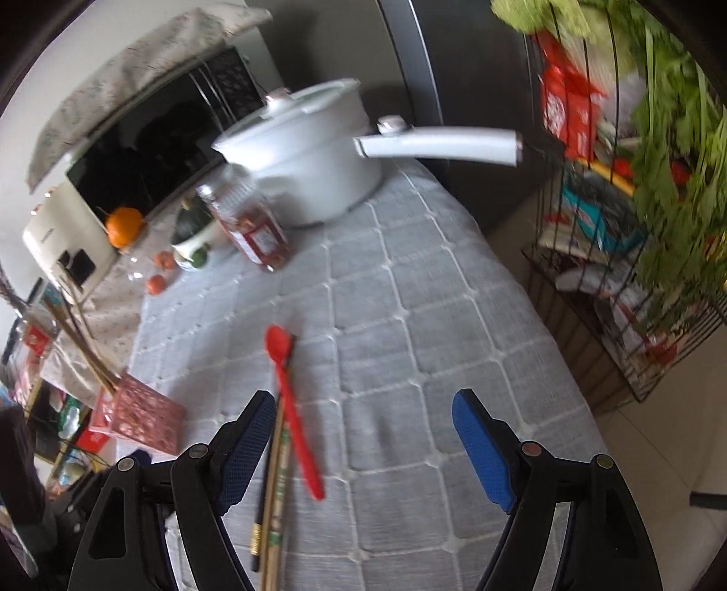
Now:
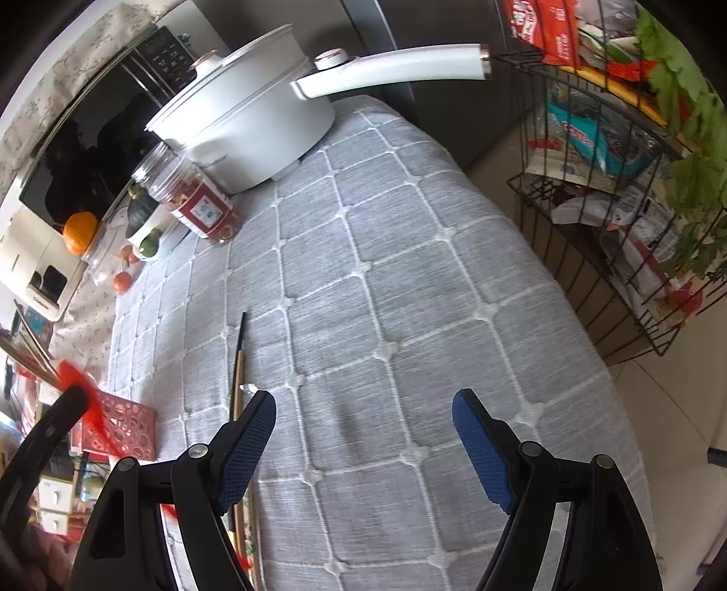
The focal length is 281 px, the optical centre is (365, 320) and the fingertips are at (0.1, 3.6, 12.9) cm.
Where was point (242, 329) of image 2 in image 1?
[291, 349]
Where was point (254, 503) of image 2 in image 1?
[286, 498]
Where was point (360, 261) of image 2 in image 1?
[402, 307]
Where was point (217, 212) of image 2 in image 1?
[274, 243]
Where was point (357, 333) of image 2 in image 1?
[396, 363]
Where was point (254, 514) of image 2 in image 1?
[285, 508]
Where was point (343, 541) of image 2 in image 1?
[369, 531]
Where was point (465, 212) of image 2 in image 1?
[487, 277]
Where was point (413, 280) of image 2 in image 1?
[444, 327]
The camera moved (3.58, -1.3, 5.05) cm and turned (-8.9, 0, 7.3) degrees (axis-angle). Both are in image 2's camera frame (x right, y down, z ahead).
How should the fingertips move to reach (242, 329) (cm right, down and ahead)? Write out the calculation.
Same point in image 1: (291, 349)
Lens distortion: too large to triangulate
Depth by eye ≈ 23.8 cm
Right of the camera ≈ -11.2 cm
Down from the camera ≈ 0.9 cm
Offset = (right, down, depth) − fingertips = (-11.2, 0.9, 23.8) − (0.1, 3.6, 12.9) = (-11.3, -2.7, 10.9) cm
If I closed now, would that point be between the fingertips? no
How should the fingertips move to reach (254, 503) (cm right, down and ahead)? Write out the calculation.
Same point in image 1: (286, 498)
Lens distortion: too large to triangulate
Depth by eye ≈ 16.9 cm
Right of the camera ≈ -8.6 cm
Down from the camera ≈ 14.1 cm
Offset = (right, down, depth) − fingertips = (-8.6, 14.1, 16.9) − (0.1, 3.6, 12.9) = (-8.7, 10.5, 4.0) cm
If I closed now, would that point be between the fingertips? no
